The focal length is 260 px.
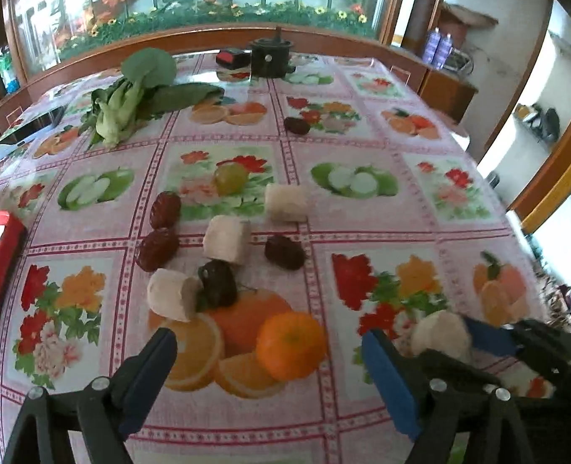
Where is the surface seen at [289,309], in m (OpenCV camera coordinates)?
(0.003, 0.046, 0.147)

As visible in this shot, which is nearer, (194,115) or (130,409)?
(130,409)

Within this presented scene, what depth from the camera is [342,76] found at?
38.1 cm

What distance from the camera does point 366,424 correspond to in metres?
0.110

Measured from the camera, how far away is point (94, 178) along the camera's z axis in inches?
7.48

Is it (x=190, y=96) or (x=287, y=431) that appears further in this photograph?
(x=190, y=96)

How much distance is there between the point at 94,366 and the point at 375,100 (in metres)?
0.433

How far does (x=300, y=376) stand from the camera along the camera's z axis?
0.107 m

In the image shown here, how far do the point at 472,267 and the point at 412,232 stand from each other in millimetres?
67

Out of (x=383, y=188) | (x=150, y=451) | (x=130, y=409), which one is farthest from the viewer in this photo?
(x=383, y=188)

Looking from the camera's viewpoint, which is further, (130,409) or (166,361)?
(166,361)

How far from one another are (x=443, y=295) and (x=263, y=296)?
0.438 feet

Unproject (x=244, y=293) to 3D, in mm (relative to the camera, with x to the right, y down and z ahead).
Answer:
(-25, 37, 149)

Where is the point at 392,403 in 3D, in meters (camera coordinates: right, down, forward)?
(0.039, 0.059, 0.070)

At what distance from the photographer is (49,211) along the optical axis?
0.163 m

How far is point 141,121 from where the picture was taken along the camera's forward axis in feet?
0.819

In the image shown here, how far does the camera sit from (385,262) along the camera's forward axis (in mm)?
175

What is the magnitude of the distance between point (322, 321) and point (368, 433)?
7.5cm

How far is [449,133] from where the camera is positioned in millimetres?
305

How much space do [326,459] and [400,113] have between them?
395 mm

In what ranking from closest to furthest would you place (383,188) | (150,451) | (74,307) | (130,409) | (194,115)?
(130,409)
(150,451)
(74,307)
(383,188)
(194,115)

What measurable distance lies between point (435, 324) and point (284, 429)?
10.1 cm

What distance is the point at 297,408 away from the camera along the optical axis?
113 millimetres
